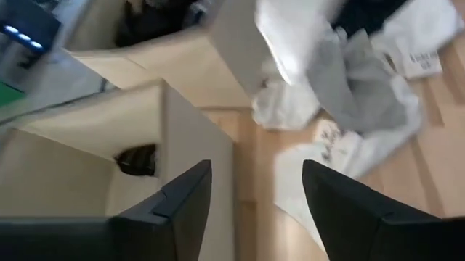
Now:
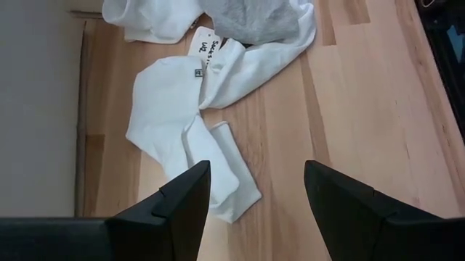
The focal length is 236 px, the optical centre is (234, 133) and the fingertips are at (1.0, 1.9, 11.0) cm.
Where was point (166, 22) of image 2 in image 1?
[293, 116]
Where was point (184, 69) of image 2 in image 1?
[314, 154]
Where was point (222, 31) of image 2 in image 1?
[342, 125]
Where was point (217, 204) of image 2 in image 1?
out of view
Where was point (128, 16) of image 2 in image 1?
[269, 117]
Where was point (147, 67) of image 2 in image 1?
[284, 151]
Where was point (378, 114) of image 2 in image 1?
out of view
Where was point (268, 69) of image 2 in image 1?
[383, 152]
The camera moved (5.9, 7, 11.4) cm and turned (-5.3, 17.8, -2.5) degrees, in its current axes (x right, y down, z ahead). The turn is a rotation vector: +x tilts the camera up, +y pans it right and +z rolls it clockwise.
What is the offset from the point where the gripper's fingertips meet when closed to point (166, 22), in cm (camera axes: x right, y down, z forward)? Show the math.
Same point in image 1: (293, 116)
Lens distortion: small
Without the rotation = (293, 116) rotated by (5.3, -17.8, 2.5) degrees = (220, 95)
Shift in y = 95 − 22 = 73 px
Pixels from centre = 95 − 133 = -38 px
Depth = (focal length × move down − pixels from centre × move ahead) / shift = (236 × 7 − (-38) × 11.4) / 73 = (1652 − (-433.2)) / 73 = 2085.2 / 73 = 28.6 cm
Right of the camera = (x − centre x) × depth / focal length = (166 − 234) × 28.6 / 236 = -8.2 cm
Down from the camera = (y − centre y) × depth / focal length = (22 − 133) × 28.6 / 236 = -13.5 cm
Offset = (right, down, depth) − fingertips = (-8.2, -13.5, 28.6) − (1.0, 1.9, 11.0) = (-9.2, -15.4, 17.6) cm
Would closing now pinch that exact spot? no
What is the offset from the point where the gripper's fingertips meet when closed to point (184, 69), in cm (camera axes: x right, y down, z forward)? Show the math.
Same point in image 1: (314, 154)
Lens distortion: small
Without the rotation = (314, 154) rotated by (5.3, -17.8, 2.5) degrees = (237, 133)
Shift in y = 133 − 69 = 64 px
Pixels from centre = 133 − 133 = 0 px
Depth = (focal length × move down − pixels from centre × move ahead) / shift = (236 × 7 − 0 × 11.4) / 64 = (1652 − 0) / 64 = 1652 / 64 = 25.8 cm
Right of the camera = (x − centre x) × depth / focal length = (184 − 234) × 25.8 / 236 = -5.5 cm
Down from the camera = (y − centre y) × depth / focal length = (69 − 133) × 25.8 / 236 = -7.0 cm
Offset = (right, down, depth) − fingertips = (-5.5, -7.0, 25.8) − (1.0, 1.9, 11.0) = (-6.5, -8.9, 14.8) cm
Would closing now pinch that exact spot? no
